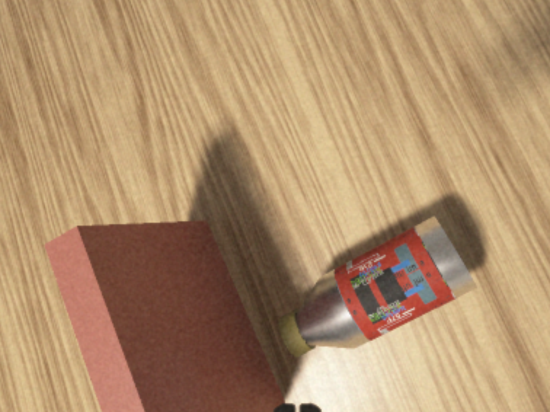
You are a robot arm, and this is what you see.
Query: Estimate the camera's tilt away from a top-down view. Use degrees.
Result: 18
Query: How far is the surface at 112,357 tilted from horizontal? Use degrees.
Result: 0
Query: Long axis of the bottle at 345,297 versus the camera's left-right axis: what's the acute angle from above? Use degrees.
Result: 29
